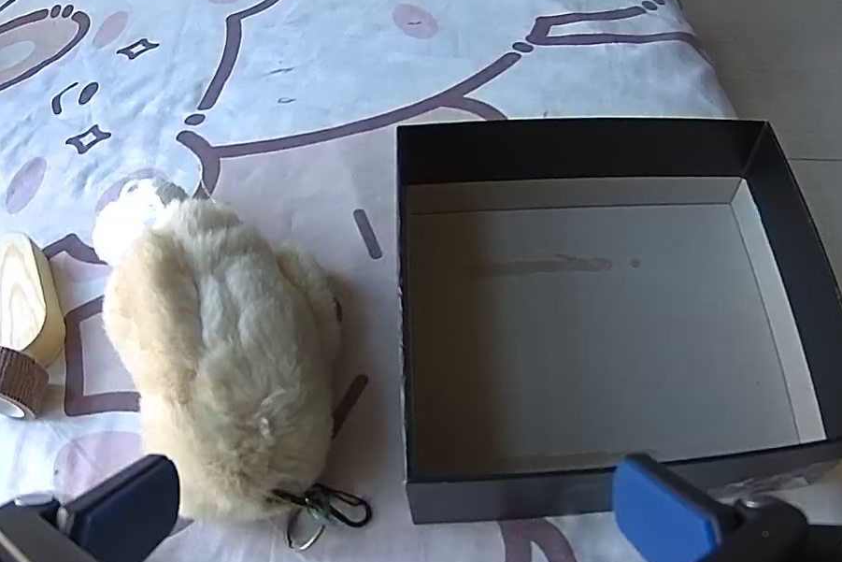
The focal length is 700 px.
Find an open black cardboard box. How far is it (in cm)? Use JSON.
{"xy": [637, 327], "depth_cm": 33.9}
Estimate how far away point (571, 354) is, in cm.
33.4
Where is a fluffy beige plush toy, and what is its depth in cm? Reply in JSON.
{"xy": [225, 362], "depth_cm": 27.2}
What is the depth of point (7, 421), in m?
0.340
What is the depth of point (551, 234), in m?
0.373
